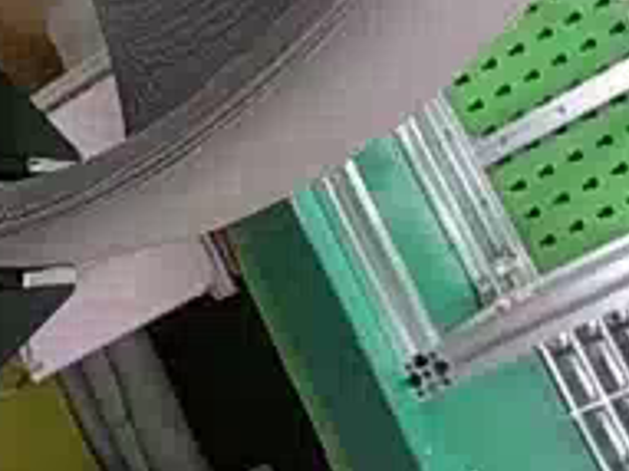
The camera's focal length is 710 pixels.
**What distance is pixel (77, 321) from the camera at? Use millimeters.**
Around 976 millimeters.

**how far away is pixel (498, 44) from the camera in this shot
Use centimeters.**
Around 113.2 centimeters.

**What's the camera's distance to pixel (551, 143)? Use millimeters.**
Pixel (551, 143) sits about 1099 millimeters away.

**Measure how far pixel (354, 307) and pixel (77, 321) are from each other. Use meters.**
Close to 0.742 meters.

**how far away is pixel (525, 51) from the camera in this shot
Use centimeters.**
Somewhere near 111.7 centimeters.

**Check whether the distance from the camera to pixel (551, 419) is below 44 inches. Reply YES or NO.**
YES

